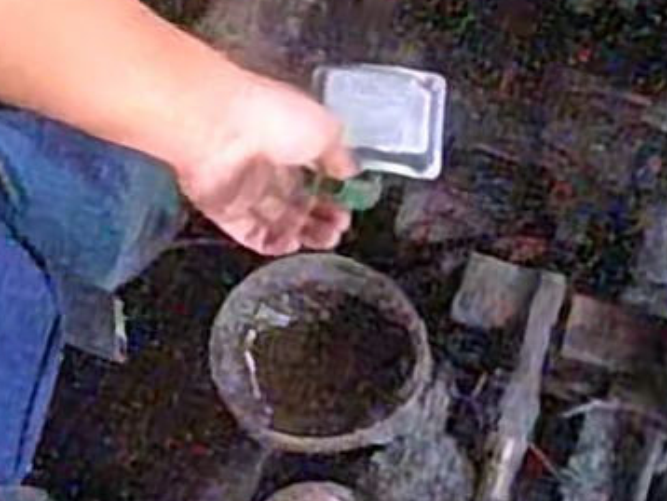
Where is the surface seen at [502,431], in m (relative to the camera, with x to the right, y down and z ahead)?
(0.095, 0.102, 0.703)

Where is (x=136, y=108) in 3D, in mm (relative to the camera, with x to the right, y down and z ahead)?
(-87, -63, 544)

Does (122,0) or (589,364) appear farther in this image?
(589,364)

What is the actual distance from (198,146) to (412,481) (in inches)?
9.72

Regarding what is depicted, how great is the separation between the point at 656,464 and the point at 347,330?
0.618 ft

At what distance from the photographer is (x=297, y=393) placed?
0.726 metres

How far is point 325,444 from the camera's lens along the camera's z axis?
715mm

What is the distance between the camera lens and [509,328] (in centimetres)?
72.2

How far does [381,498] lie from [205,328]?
0.143 meters

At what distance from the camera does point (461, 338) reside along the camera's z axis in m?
0.724

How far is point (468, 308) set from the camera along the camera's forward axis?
0.731 metres

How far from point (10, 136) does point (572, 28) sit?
41.1cm

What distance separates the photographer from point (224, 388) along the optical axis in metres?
0.727

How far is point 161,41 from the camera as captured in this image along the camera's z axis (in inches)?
21.40

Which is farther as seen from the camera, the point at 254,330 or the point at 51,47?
the point at 254,330

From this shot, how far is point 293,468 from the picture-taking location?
716 mm

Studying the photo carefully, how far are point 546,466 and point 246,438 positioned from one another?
17.1 centimetres

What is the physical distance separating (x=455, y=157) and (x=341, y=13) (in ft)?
1.767

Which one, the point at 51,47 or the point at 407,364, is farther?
the point at 407,364

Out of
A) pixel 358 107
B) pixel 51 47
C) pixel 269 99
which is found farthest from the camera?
pixel 358 107

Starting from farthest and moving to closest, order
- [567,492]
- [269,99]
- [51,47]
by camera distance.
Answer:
[567,492] > [269,99] > [51,47]

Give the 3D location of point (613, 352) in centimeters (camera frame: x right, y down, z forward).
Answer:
(15.7, 5.7, 70.3)

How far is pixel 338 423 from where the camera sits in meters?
0.717
